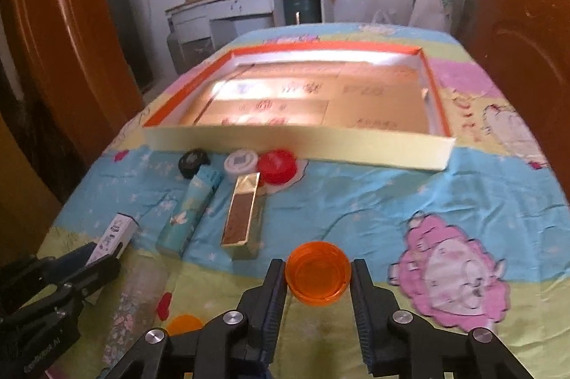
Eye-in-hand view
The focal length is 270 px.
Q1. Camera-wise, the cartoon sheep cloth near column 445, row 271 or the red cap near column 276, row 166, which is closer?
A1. The cartoon sheep cloth

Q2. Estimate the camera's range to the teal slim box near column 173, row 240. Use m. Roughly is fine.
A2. Approx. 0.16 m

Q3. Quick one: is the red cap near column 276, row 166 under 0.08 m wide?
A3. Yep

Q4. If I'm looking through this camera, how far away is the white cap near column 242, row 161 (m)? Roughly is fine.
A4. Approx. 0.21 m

